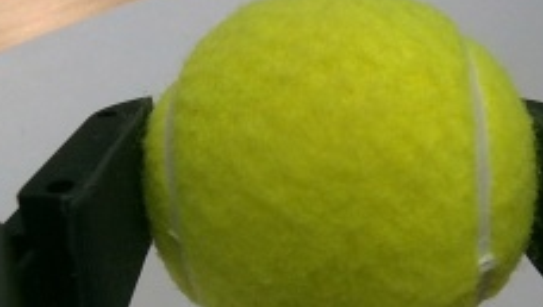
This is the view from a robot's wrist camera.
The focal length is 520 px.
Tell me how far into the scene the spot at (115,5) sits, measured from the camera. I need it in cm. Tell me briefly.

Around 34.8 cm.

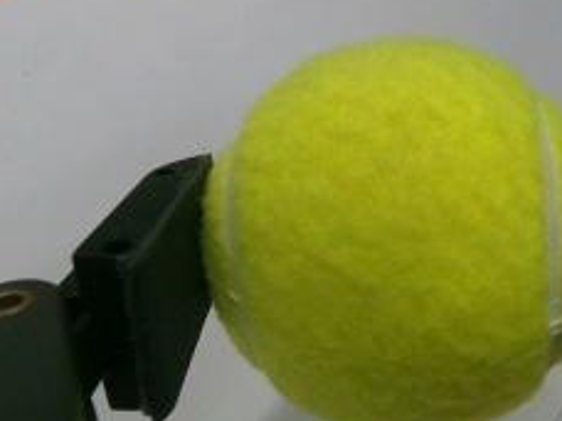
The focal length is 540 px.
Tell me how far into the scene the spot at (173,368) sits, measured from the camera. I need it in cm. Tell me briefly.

Around 8.5 cm.

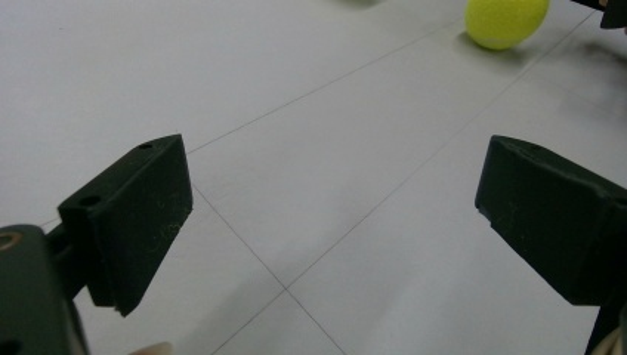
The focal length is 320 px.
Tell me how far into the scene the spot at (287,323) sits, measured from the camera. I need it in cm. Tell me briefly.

Around 12.9 cm.

